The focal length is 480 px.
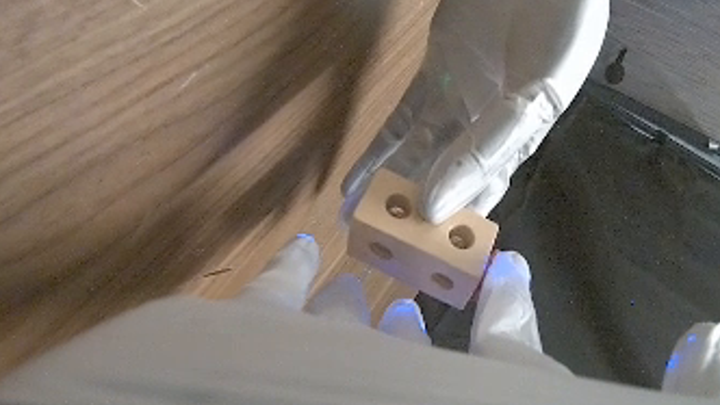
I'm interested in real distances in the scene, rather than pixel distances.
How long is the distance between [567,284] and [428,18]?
0.594 metres

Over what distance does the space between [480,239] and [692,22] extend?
212.9cm

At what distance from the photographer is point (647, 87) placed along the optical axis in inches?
80.34

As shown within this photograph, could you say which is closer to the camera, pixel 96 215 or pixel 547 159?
pixel 96 215

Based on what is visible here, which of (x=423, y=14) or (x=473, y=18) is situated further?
(x=423, y=14)

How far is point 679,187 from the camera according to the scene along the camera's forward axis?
96.0 centimetres

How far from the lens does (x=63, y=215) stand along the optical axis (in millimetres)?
195

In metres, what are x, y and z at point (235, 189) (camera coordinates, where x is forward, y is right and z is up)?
(0.270, -0.061, 0.005)

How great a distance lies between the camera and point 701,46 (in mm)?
1806

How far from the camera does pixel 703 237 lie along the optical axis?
0.878m

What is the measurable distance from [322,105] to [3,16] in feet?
0.545

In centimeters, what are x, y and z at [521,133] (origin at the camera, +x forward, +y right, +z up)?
(23.6, 8.2, 3.2)

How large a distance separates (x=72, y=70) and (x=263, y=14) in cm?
8.4

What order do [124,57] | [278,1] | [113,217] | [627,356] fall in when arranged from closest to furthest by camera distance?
1. [124,57]
2. [113,217]
3. [278,1]
4. [627,356]

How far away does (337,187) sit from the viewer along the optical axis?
0.367 m

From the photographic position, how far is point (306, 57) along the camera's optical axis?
27.2cm

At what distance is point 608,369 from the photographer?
2.332ft

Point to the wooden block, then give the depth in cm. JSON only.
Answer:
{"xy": [430, 247], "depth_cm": 22.8}
